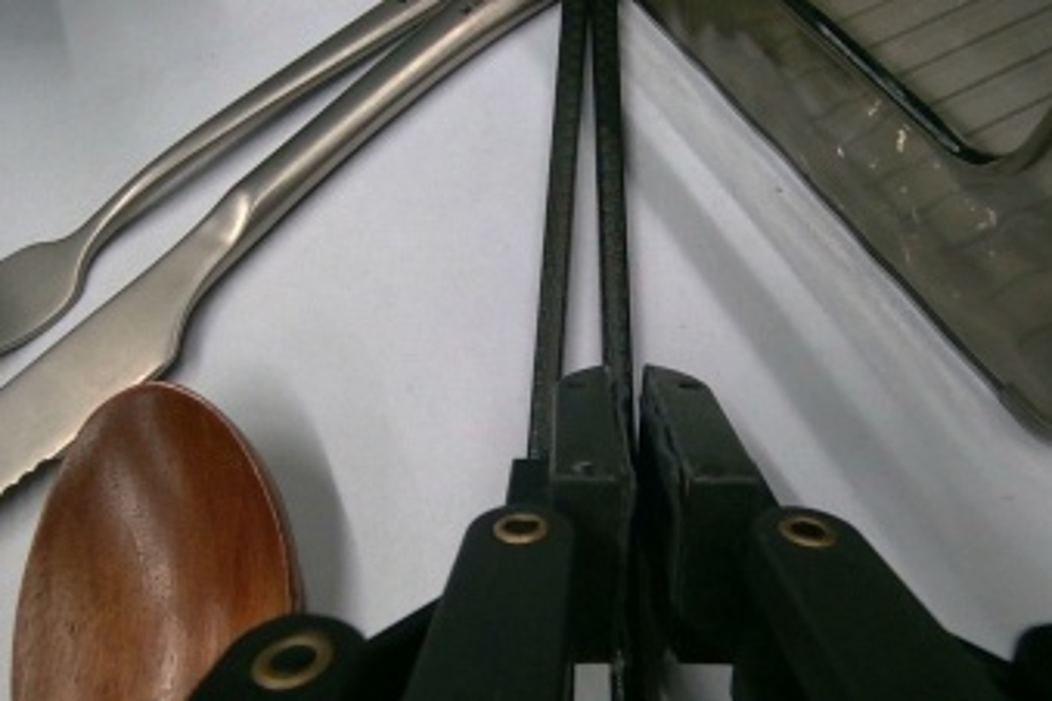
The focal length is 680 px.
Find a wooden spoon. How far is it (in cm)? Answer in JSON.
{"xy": [159, 572], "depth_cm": 9.2}
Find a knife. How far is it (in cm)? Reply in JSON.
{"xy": [13, 435], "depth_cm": 11.8}
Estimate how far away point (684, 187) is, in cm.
13.7
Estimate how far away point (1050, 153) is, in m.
0.084
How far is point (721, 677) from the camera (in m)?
0.079
